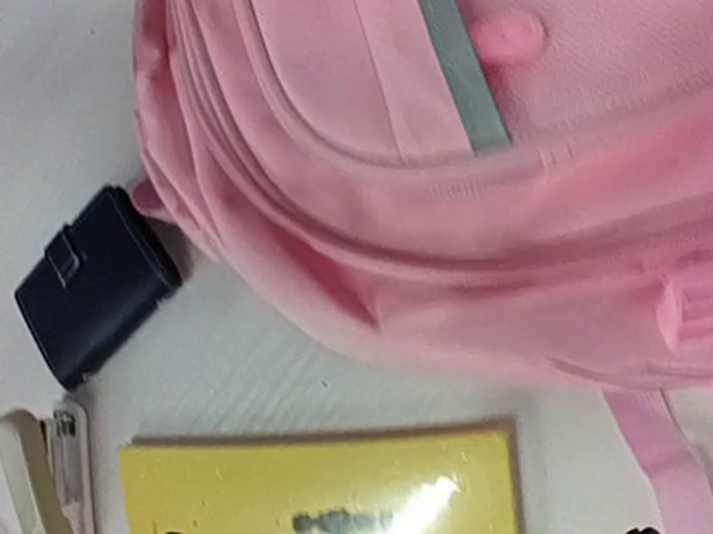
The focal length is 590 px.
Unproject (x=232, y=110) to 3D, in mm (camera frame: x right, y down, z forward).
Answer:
(-42, -52, 191)

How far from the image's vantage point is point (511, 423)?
0.842ft

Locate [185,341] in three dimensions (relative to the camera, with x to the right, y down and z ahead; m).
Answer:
(-0.094, 0.041, 0.316)

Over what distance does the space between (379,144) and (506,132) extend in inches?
1.35

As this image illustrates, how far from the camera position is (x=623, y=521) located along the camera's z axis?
0.769 feet

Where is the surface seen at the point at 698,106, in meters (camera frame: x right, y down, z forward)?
(0.088, -0.042, 0.131)

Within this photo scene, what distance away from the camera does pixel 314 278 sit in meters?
0.205

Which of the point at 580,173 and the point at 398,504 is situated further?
the point at 398,504

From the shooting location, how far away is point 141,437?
1.051 ft

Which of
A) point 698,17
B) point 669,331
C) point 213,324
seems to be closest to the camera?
point 698,17

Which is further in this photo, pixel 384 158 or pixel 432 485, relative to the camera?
pixel 432 485

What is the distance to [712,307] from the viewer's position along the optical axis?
0.169 m

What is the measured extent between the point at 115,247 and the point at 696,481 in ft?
1.042

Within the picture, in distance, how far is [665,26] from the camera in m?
0.131

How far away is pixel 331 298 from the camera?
0.202 m

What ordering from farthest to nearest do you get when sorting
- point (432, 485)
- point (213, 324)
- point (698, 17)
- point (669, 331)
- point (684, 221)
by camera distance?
point (213, 324), point (432, 485), point (669, 331), point (684, 221), point (698, 17)

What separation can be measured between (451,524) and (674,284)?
156 millimetres

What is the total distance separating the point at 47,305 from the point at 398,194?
0.846 ft

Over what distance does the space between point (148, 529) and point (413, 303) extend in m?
0.229

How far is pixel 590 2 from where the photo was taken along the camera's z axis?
0.137 meters

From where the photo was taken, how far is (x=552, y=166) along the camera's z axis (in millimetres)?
144

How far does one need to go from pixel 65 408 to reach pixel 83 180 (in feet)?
0.471

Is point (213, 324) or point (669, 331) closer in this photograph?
point (669, 331)
